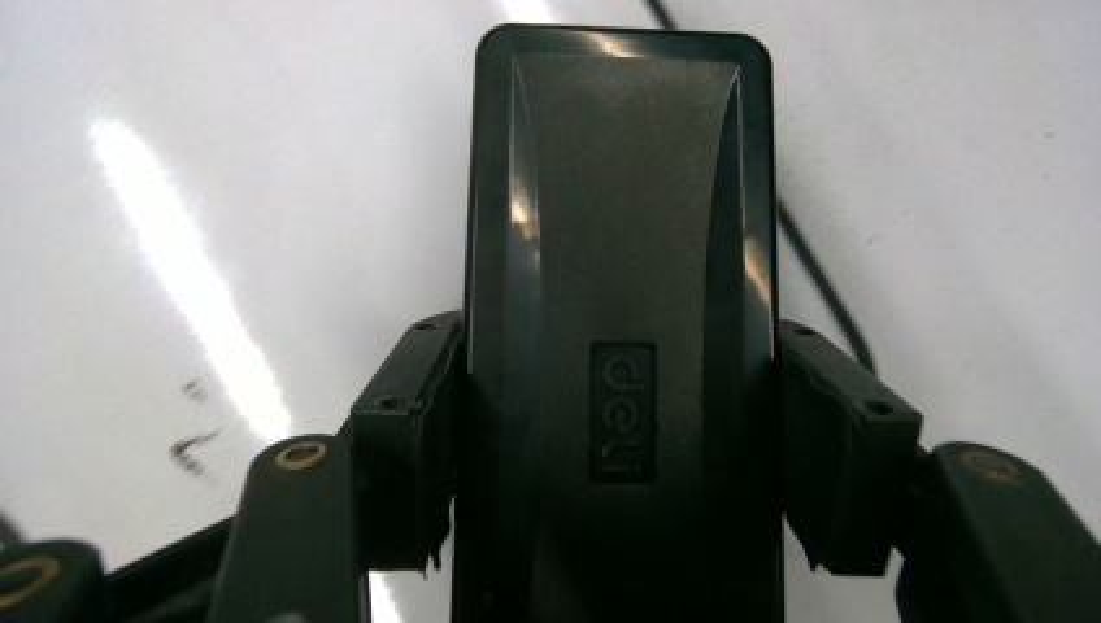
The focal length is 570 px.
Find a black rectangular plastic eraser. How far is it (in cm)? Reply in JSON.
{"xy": [616, 512], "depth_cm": 7.2}
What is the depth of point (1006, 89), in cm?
13.5
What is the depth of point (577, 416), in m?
0.073
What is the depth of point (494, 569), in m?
0.072
